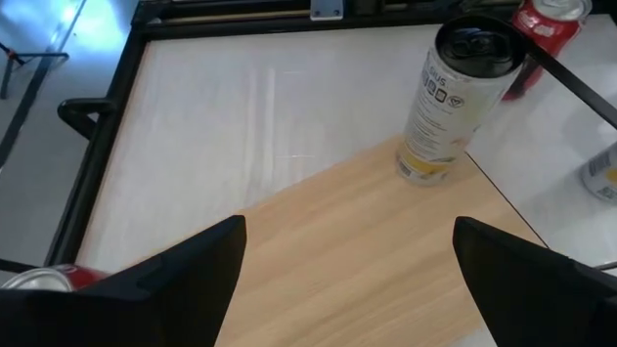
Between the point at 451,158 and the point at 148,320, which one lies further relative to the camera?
the point at 451,158

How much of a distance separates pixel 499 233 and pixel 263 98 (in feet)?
1.31

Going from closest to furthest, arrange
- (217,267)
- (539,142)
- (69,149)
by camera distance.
1. (217,267)
2. (539,142)
3. (69,149)

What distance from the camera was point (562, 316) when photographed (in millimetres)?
62

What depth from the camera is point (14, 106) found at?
167.9cm

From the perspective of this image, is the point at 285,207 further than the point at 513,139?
No

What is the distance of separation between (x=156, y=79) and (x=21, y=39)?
7.202 feet

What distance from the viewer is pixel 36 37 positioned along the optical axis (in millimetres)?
1923

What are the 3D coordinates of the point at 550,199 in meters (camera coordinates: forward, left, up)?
(0.349, -0.271, -0.030)

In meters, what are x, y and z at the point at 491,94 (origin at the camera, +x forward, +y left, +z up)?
(0.199, -0.116, 0.050)

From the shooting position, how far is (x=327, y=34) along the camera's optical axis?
0.49 metres

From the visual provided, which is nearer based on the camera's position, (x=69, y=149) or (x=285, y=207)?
(x=285, y=207)

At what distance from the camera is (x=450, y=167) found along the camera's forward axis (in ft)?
0.95

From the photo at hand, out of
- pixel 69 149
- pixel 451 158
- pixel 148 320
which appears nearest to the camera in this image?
pixel 148 320

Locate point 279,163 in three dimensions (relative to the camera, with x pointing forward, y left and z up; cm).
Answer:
(39.8, 3.7, 1.2)

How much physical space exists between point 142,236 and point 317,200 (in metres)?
0.21

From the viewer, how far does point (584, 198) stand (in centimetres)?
34.7

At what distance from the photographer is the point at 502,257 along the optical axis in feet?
0.26

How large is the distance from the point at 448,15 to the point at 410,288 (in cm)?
41.4

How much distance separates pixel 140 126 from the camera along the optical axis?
445mm

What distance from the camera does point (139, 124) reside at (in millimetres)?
447

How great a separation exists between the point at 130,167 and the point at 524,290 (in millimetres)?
447

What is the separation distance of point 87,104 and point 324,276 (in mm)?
398
